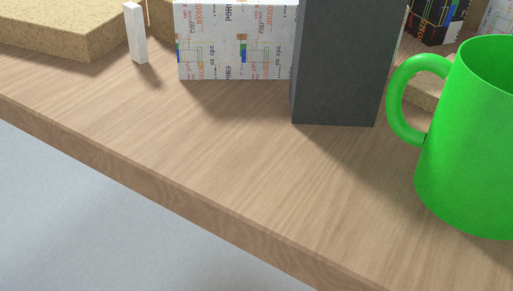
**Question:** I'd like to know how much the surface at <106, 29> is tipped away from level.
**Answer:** 90°

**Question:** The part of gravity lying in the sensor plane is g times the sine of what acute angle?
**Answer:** 51°

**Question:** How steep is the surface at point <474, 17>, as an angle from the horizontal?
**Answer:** 90°

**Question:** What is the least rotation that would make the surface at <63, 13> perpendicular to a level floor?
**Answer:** 90°

